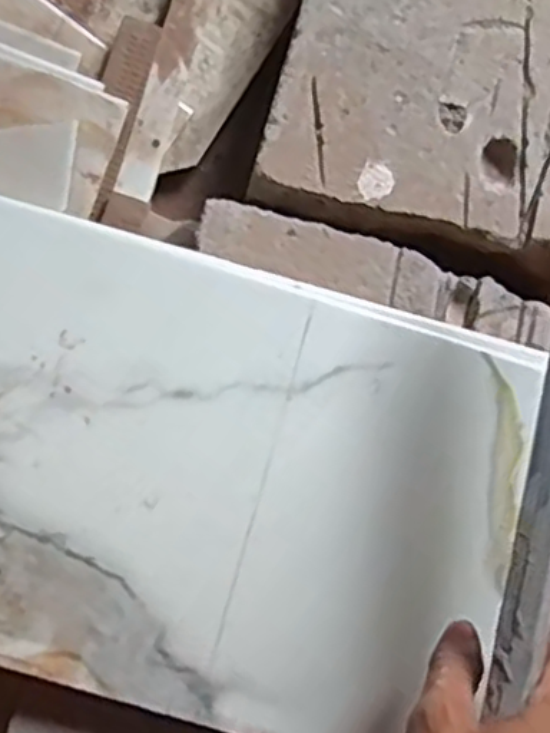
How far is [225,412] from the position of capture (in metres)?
0.407

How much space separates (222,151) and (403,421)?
0.680ft

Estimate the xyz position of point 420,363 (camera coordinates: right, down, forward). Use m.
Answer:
(0.069, -0.003, 0.421)

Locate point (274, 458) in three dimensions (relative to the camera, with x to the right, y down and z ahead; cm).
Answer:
(-0.1, 4.1, 40.9)

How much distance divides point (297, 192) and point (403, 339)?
0.322 feet

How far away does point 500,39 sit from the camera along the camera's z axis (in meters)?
0.466

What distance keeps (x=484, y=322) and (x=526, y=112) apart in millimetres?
117

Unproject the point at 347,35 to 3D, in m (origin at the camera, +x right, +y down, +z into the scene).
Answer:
(0.040, -0.181, 0.458)

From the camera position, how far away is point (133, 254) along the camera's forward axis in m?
0.401

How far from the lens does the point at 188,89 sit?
19.34 inches

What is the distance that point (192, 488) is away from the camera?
40.3 centimetres

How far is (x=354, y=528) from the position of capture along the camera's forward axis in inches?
16.26

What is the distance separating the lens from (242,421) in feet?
1.339

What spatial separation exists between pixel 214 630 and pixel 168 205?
243 mm

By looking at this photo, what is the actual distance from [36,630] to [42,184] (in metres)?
0.206

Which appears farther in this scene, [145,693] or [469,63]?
[469,63]

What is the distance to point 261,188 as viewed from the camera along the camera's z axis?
17.94 inches

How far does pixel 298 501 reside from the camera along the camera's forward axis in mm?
410

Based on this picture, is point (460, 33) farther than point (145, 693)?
Yes

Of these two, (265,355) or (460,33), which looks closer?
(265,355)
